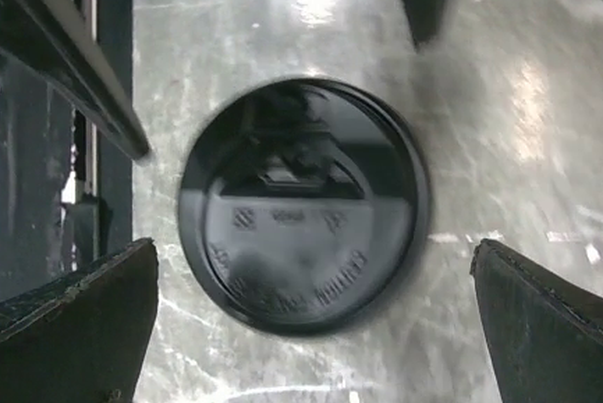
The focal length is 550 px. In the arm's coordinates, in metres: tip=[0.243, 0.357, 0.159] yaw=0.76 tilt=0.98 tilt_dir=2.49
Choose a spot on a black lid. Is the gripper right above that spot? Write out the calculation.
Black lid: at (304, 208)
Spot straight below the gripper: (337, 250)
Error right in the image ≈ -0.010 m
Error up in the image ≈ 0.012 m
Image right, in the arm's axes = (cos(yaw), sin(yaw)) = (cos(0.76), sin(0.76)) = (0.725, 0.689)
Image up, in the arm's axes = (-sin(yaw), cos(yaw)) = (-0.689, 0.725)
Move = error right × image right + error up × image up = -0.010 × (0.725, 0.689) + 0.012 × (-0.689, 0.725) = (-0.016, 0.002) m
New position = tip + move = (0.243, 0.357) + (-0.016, 0.002) = (0.227, 0.359) m
Distance to move = √((-0.016)² + 0.002²) = 0.016 m
Lined up (within 0.02 m)? 0.016 < 0.02, so yes
